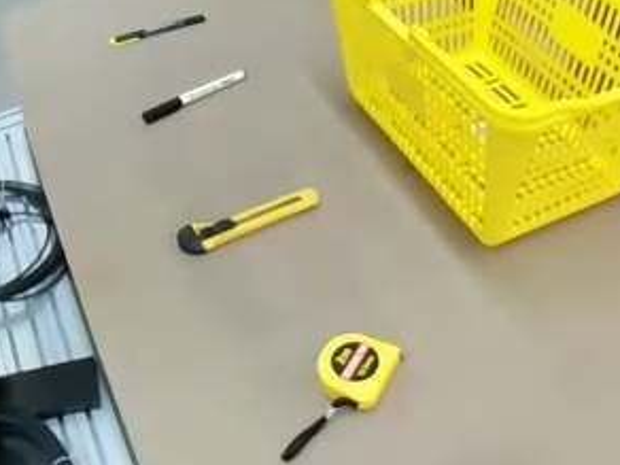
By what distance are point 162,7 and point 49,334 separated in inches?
19.18

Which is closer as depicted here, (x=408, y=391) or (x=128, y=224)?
(x=408, y=391)

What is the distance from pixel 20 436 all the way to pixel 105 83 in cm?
43.9

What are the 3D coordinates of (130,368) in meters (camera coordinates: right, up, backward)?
(-0.153, -0.115, -0.636)

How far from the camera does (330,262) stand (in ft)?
2.328

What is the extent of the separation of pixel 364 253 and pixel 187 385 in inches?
8.13

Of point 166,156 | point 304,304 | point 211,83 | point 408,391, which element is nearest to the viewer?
point 408,391

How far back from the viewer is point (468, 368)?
2.051ft

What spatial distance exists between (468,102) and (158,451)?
36.8 cm

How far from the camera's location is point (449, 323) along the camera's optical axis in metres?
0.657

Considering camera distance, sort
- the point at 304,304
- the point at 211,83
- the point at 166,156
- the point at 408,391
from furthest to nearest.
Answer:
1. the point at 211,83
2. the point at 166,156
3. the point at 304,304
4. the point at 408,391

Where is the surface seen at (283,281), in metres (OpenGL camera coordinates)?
(-0.024, -0.044, -0.696)

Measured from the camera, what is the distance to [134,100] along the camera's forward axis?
35.15 inches

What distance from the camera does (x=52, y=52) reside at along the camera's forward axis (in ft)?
3.225

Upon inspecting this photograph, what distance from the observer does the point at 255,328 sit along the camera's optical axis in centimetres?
66.2

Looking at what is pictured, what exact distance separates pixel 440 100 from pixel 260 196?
21.9 centimetres

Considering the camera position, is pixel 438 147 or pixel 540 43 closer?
pixel 438 147

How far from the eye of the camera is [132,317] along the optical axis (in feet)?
2.210

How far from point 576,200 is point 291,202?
27.6 centimetres

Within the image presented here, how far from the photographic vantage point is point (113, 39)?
39.07 inches

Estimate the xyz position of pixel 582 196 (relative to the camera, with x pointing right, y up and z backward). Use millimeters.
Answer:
(261, 37, -706)

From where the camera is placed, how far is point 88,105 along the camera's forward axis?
0.892m

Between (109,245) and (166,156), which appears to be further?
(166,156)
